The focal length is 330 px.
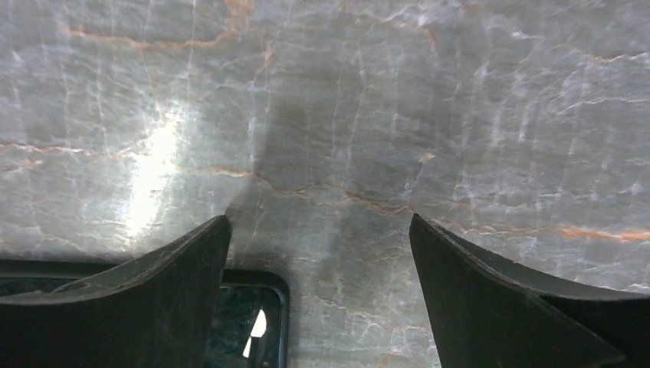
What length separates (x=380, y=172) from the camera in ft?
0.505

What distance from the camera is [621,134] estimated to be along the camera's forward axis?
158mm

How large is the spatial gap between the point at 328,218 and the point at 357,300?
4.6 cm

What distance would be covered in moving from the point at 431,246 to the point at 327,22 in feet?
0.328

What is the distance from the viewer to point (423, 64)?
14.5 centimetres

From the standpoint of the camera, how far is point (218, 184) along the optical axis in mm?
150

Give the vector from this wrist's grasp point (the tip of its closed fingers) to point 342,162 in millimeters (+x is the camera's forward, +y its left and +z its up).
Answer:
(2, -11, 28)

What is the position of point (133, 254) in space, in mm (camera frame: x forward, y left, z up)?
(154, 89, -33)

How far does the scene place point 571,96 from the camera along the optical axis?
0.501 ft

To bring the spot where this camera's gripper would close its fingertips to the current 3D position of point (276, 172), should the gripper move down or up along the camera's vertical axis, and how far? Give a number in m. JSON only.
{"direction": "up", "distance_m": 0.023}

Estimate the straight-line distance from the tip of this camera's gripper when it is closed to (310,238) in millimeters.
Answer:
13

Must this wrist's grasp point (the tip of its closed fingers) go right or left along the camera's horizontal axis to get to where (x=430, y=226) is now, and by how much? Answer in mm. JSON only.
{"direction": "right", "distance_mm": 43}

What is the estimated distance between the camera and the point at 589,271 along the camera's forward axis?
0.174 m

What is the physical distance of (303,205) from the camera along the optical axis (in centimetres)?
15.5

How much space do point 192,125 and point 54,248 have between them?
3.42 inches

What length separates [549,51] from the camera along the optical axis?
14.7 centimetres

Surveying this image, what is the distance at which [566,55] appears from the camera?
0.148m

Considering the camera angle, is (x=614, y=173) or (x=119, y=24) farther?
(x=614, y=173)

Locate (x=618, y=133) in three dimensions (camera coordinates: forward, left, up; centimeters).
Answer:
(15.8, -14.2, 2.5)

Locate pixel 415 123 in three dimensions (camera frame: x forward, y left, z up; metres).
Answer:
(0.150, -0.042, 0.028)

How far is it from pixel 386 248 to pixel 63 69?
161 mm

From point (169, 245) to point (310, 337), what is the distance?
0.097 meters

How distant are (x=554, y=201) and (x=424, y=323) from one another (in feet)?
0.298

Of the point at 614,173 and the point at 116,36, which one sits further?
the point at 614,173
